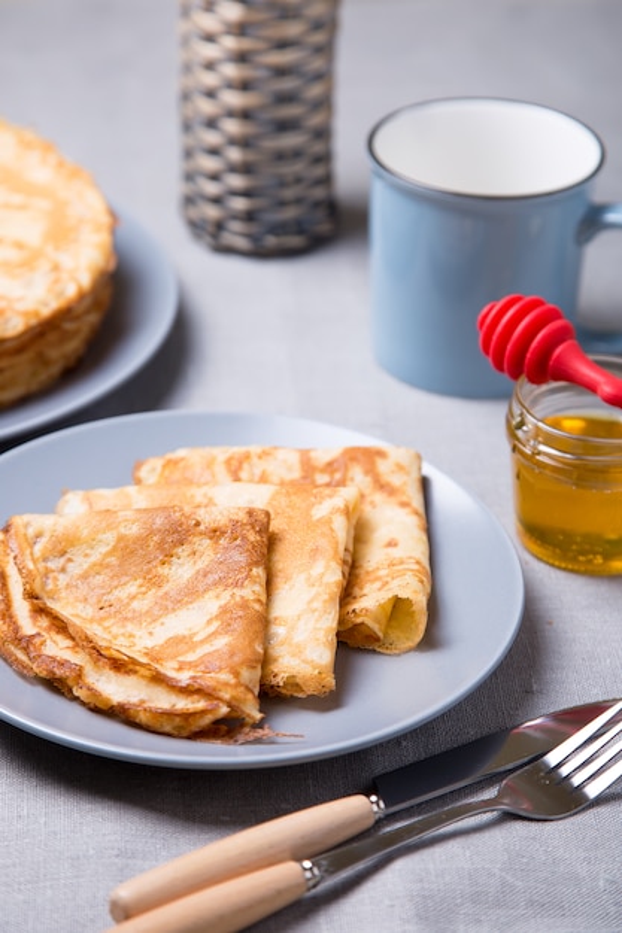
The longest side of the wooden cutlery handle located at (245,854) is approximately 8.2 centimetres.
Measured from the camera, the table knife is 57.5 centimetres away.
